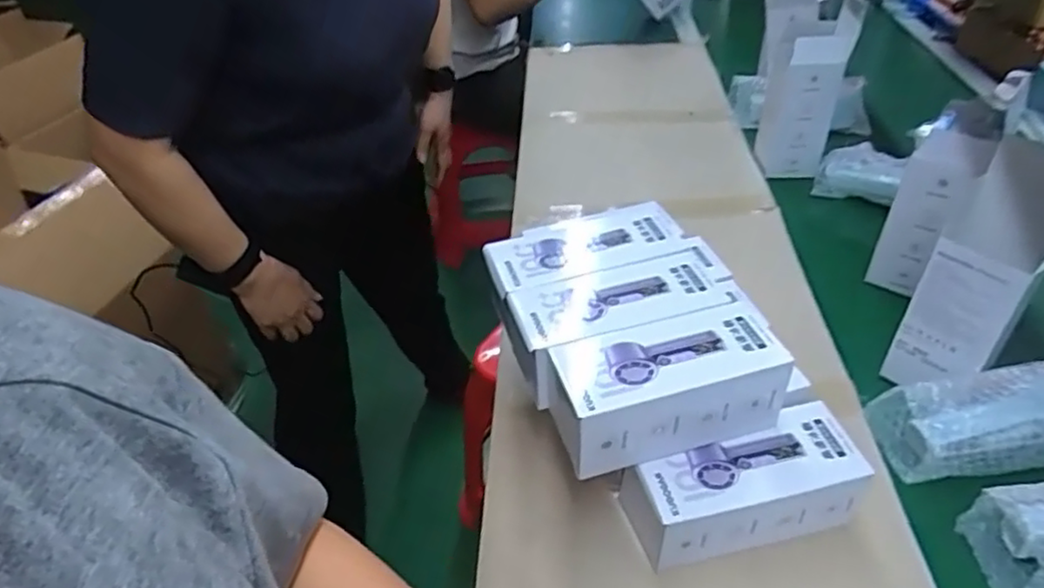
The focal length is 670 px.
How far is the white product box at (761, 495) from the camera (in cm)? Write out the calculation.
Opposite edges: (636, 536), (858, 449)
True size ≈ 18.3 cm
Size in pixels = √((858 - 636)² + (536 - 449)²) = 238 px
Depth = focal length · true size / size in pixels = 670 · 18.3 / 238 = 51.5 cm
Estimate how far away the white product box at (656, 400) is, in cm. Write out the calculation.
Opposite edges: (552, 417), (792, 357)
True size ≈ 18.7 cm
Size in pixels = √((792 - 552)² + (417 - 357)²) = 247 px
Depth = focal length · true size / size in pixels = 670 · 18.7 / 247 = 50.7 cm
